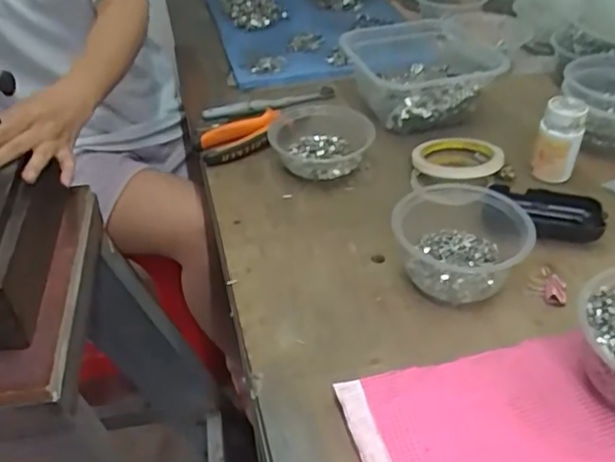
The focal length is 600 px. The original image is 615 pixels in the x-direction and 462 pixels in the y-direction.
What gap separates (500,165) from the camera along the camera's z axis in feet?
2.15

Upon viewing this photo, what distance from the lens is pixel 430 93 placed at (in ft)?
2.29

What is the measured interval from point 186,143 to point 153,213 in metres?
0.20

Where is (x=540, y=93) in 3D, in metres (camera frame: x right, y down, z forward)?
(0.309, -0.182, 0.799)

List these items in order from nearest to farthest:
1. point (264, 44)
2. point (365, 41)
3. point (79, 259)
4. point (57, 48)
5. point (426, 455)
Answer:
point (426, 455), point (79, 259), point (365, 41), point (57, 48), point (264, 44)

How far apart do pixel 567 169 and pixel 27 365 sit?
22.21 inches

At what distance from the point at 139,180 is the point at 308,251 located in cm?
38.5

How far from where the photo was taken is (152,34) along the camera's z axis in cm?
96.1

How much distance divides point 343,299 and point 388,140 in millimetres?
269

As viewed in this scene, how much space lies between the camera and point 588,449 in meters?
0.40

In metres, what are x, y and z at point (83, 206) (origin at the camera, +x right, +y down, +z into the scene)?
(-0.250, -0.028, 0.674)

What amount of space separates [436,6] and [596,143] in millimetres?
394

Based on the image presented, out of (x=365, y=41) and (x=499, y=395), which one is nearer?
(x=499, y=395)

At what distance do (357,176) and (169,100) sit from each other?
489 millimetres

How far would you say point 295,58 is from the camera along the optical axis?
87.8cm

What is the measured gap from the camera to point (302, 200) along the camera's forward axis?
636 mm

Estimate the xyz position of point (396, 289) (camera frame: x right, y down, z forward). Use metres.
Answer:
(0.079, 0.052, 0.531)

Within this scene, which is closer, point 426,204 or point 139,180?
point 426,204

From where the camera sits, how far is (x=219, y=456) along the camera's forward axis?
3.310 ft

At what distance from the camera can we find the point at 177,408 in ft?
3.41

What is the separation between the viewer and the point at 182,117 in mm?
1035

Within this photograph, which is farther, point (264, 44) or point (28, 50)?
point (264, 44)

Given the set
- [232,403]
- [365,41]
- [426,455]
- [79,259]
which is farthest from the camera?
[232,403]
